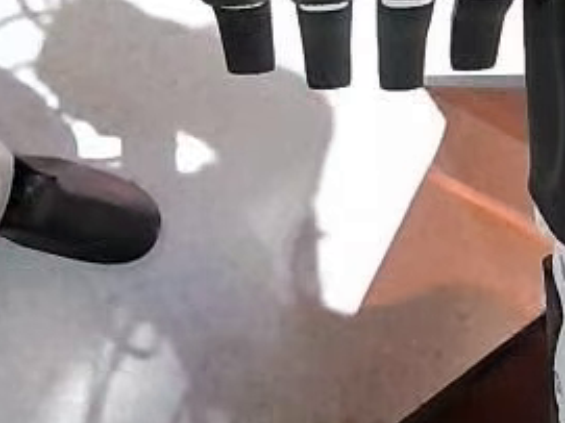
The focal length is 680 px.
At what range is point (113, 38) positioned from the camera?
437mm

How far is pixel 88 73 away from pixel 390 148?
0.687ft

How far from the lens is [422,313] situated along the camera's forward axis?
1.608 feet

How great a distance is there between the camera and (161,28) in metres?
0.44

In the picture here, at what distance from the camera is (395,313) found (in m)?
0.49

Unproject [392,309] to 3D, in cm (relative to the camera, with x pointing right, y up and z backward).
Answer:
(7.9, -6.9, -48.6)

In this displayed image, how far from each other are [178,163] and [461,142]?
0.20 metres

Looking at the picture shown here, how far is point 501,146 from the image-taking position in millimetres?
492

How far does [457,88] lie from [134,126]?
22.2 centimetres

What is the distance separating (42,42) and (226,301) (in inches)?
7.96

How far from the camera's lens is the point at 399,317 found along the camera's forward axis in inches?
19.18

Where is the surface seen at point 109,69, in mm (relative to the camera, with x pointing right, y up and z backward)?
(-110, 92, -438)

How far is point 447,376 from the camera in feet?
1.63

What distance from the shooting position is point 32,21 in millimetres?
426

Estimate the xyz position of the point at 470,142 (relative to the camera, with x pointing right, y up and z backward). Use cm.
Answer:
(13.9, 5.1, -48.7)

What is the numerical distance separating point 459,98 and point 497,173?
2.60 inches

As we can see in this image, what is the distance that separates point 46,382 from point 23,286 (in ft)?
0.20

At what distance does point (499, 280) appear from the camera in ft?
1.63
